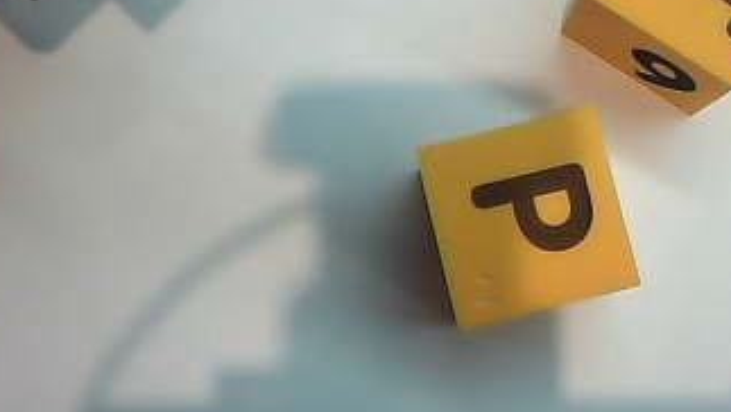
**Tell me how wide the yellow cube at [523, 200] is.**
1.9 inches

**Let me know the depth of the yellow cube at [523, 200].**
10.8 inches

